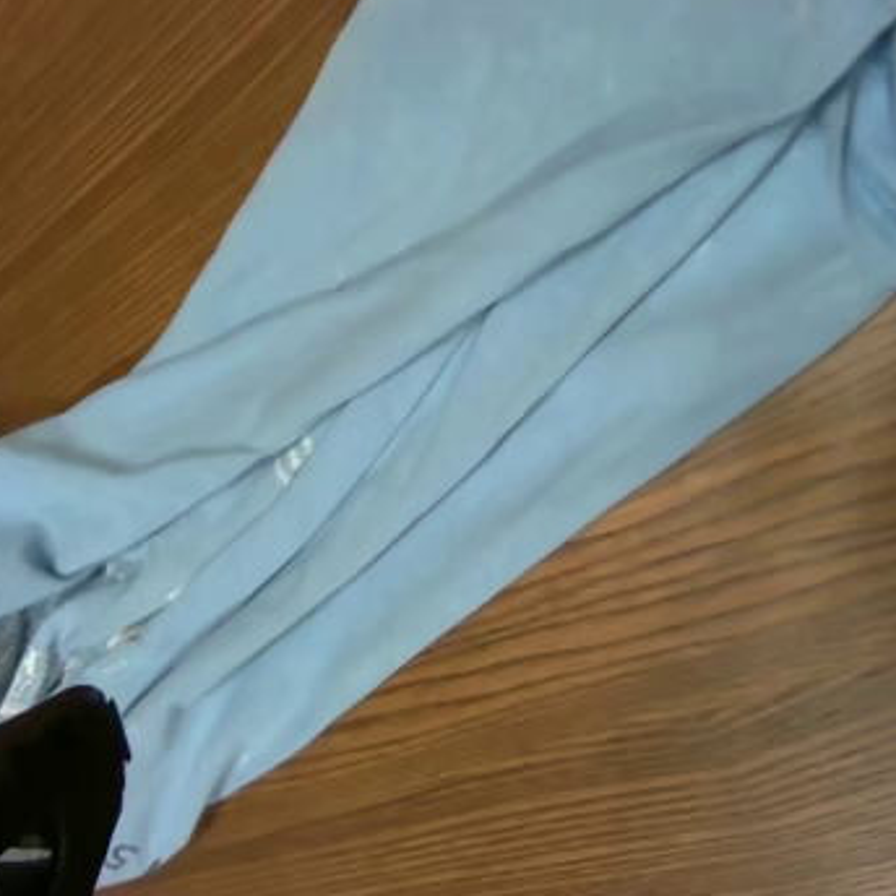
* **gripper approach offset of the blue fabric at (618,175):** 20.6cm.
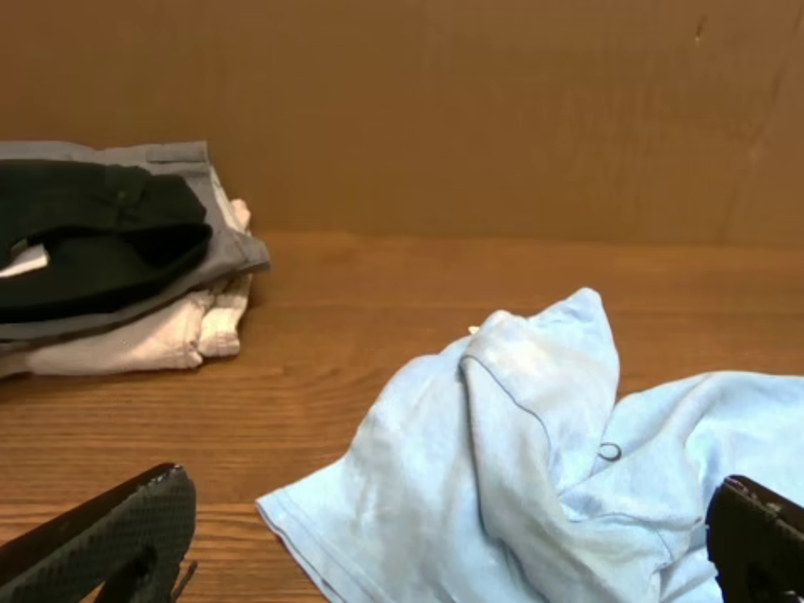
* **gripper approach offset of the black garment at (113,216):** 29.0cm.
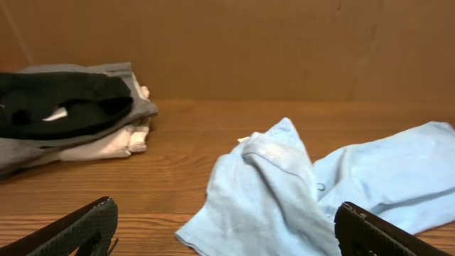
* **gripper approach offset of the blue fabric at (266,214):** 12.2cm.
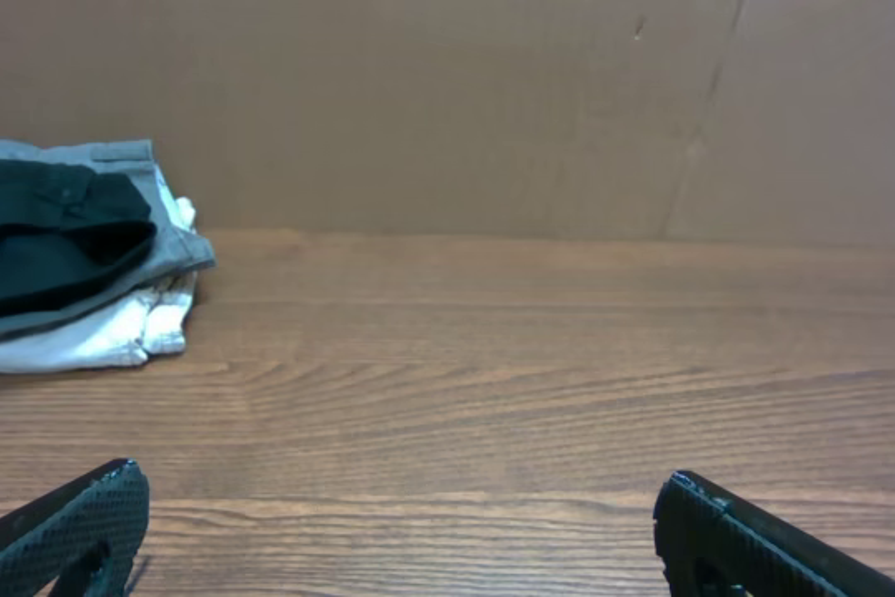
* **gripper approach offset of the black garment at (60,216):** 28.9cm.
